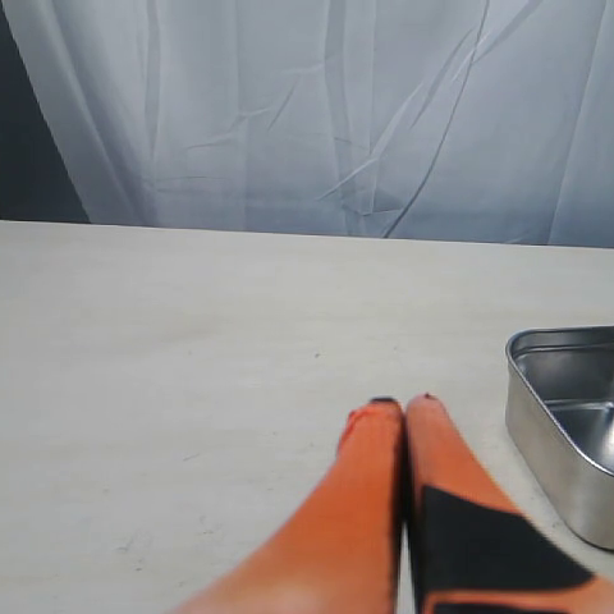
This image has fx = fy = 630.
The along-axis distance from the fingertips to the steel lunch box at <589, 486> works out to 18.2 cm.
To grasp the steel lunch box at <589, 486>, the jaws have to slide right.
